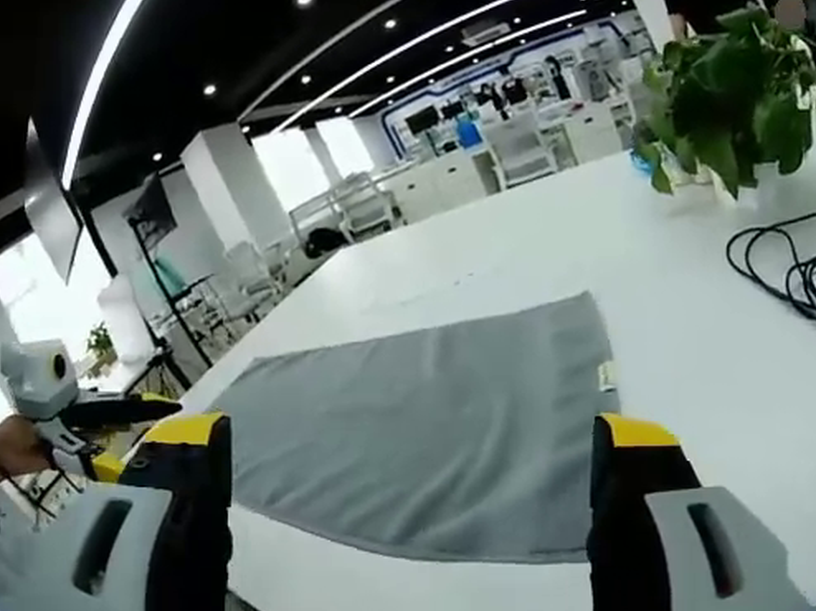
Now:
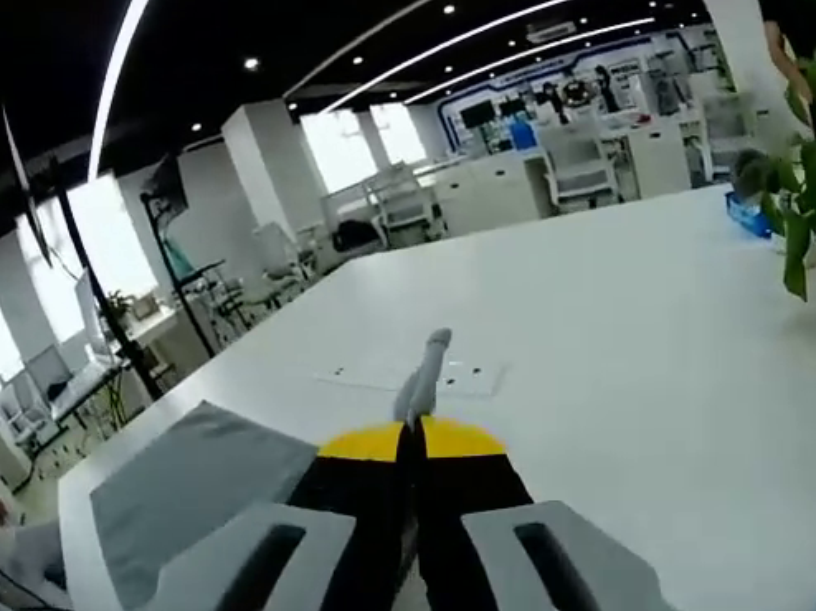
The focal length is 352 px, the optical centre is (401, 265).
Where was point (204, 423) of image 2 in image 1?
[267, 365]
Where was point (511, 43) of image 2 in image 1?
[448, 49]
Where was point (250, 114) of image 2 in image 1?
[208, 140]
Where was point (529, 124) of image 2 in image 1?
[473, 123]
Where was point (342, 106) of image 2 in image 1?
[291, 125]
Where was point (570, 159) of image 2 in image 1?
[514, 150]
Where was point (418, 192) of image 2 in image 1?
[378, 196]
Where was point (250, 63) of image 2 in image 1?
[208, 90]
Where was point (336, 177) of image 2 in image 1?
[293, 194]
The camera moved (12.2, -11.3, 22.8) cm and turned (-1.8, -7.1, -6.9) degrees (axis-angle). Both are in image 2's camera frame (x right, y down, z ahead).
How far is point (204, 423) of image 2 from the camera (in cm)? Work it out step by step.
In image 1: (267, 365)
Lens distortion: too large to triangulate
Estimated depth ≈ 50.0 cm
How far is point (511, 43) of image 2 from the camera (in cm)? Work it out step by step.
In image 1: (448, 49)
Lens distortion: too large to triangulate
Estimated depth ≈ 525.0 cm
